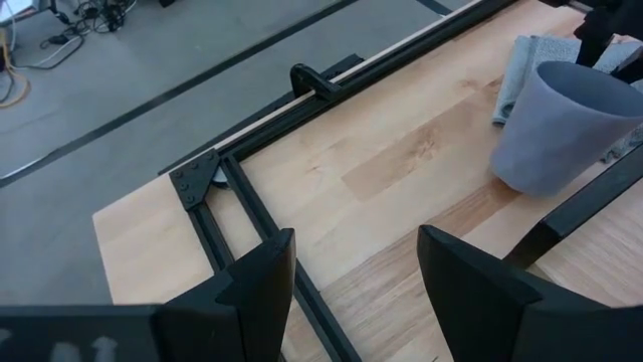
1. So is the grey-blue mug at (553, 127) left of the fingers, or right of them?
Right.
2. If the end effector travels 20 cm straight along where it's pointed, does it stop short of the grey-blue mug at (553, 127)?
No.
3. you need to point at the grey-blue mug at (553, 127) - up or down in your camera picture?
Up.
